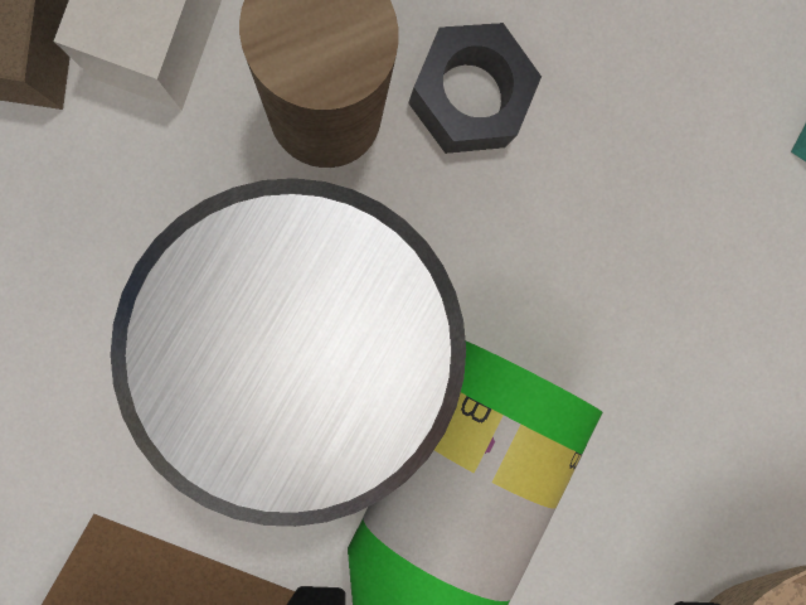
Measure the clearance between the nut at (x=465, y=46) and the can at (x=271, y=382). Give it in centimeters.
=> 4.4
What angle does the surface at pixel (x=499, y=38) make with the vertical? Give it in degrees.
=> 90
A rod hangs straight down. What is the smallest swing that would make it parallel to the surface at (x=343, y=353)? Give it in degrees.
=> 90
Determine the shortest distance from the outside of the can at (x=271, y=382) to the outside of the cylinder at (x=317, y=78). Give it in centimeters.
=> 2.2
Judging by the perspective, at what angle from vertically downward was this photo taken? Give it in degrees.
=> 5
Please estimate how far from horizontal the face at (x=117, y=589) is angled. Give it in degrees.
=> 29
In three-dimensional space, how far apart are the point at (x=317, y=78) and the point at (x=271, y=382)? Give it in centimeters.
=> 8.0
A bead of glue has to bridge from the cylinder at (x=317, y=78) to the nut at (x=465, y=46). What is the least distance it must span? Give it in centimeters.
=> 1.0
